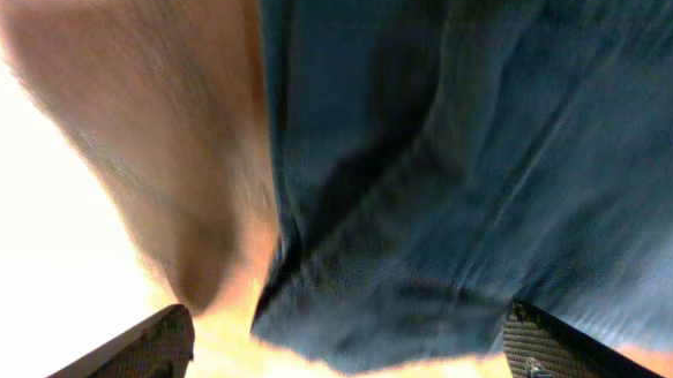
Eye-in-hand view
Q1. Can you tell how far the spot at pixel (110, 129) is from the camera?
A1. 7 centimetres

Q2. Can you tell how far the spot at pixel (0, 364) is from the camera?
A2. 10 centimetres

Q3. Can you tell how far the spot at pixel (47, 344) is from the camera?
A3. 10 centimetres

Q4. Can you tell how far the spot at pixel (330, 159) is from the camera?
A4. 8 centimetres

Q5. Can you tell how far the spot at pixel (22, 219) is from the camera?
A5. 8 centimetres

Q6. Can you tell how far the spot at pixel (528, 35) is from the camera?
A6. 7 centimetres

